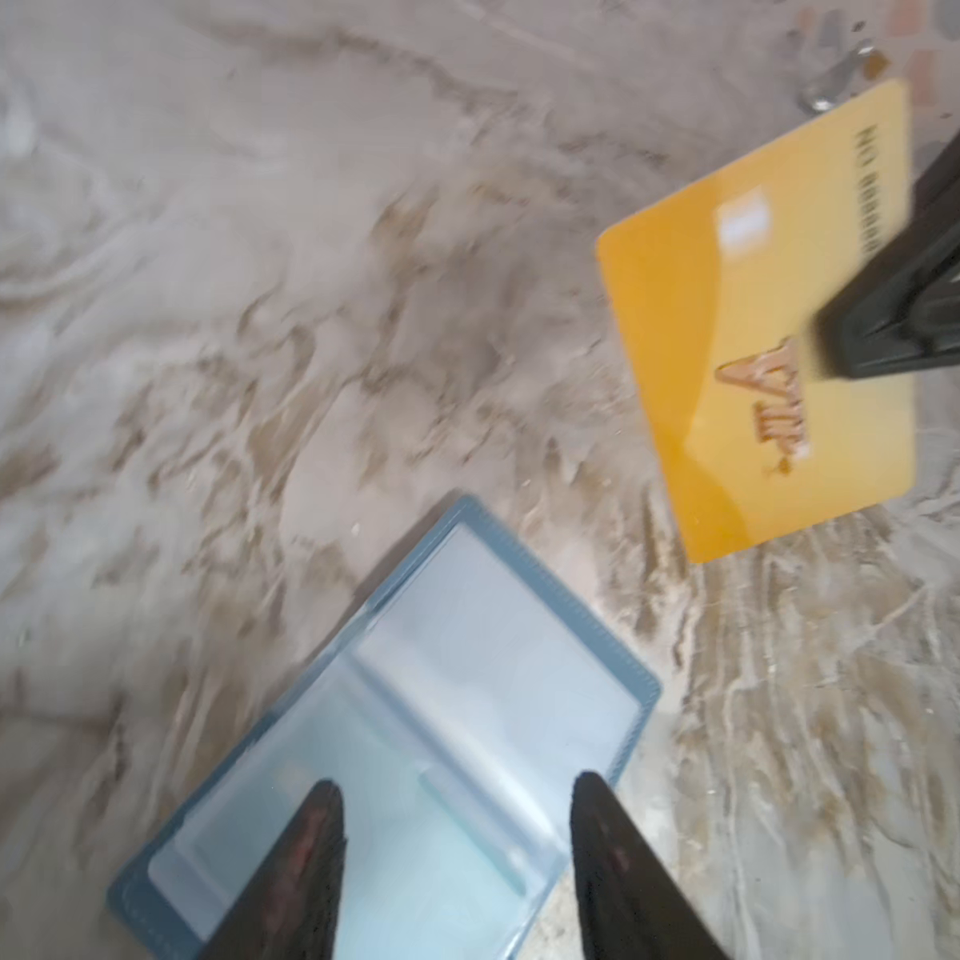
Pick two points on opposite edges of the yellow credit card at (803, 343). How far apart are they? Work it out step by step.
Physical size ≈ 8.3 cm
Edge pixels: (746, 155), (854, 510)
Apparent size = √((854 − 746)² + (510 − 155)²) = 371 px
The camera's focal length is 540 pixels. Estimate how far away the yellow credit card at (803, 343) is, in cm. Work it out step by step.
Depth = focal length × physical size ÷ apparent size = 540 × 8.3 ÷ 371 = 12.1 cm
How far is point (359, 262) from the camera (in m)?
0.24
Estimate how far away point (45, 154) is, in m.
0.21
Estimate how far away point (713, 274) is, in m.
0.11
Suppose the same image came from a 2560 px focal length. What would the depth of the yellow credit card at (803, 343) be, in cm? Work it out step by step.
Depth = focal length × physical size ÷ apparent size = 2560 × 8.3 ÷ 371 = 57.3 cm
